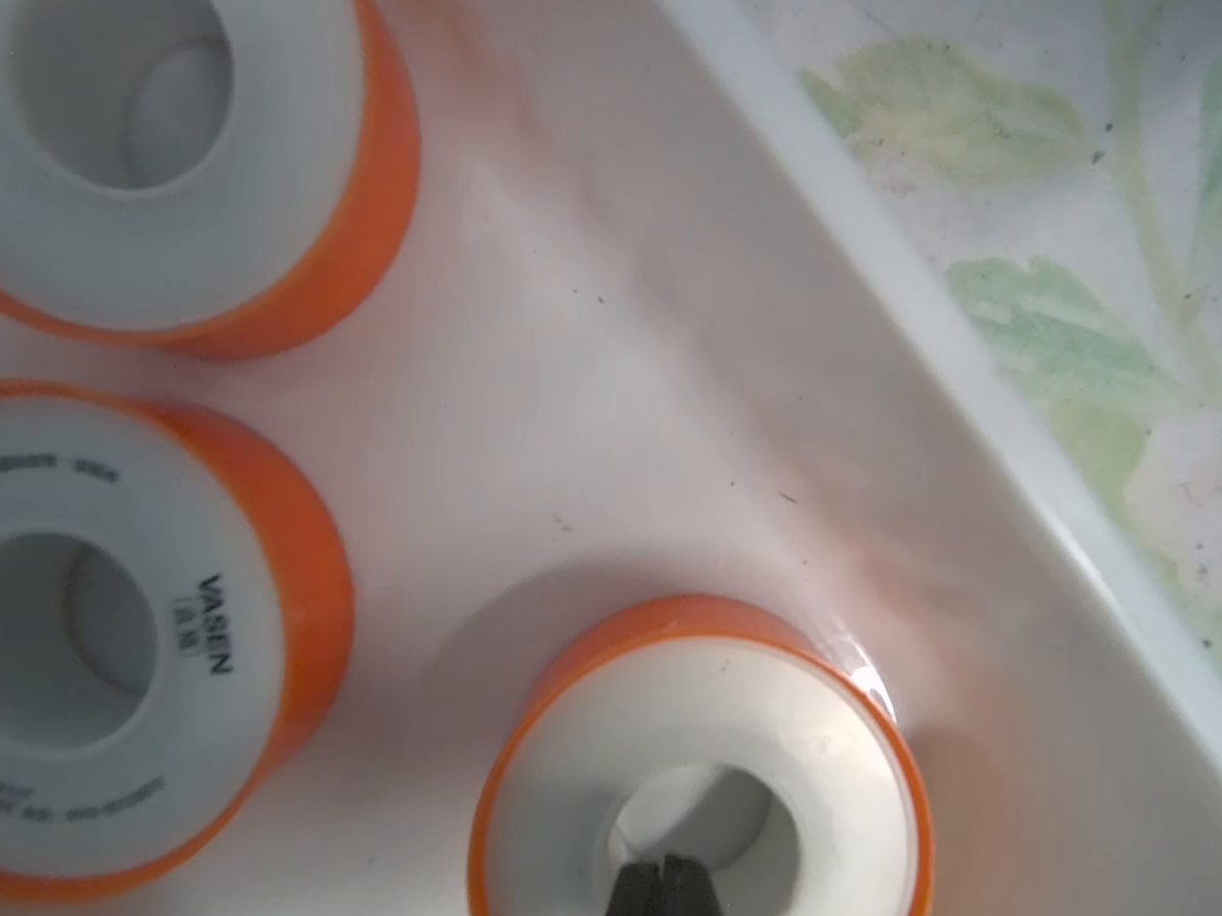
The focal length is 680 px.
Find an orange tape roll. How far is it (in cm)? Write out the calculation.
Location: (86, 730)
Opposite edges: (17, 896), (98, 394)
Apparent span = sqrt((98 - 17)^2 + (896 - 394)^2) = 508 px
True span: about 6.9 cm
Depth = focal length * true span / apparent span = 680 * 6.9 / 508 = 9.2 cm
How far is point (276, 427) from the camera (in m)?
0.117
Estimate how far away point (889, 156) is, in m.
0.123
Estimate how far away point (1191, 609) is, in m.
0.133
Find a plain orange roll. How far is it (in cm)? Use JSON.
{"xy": [126, 87], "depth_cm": 10.8}
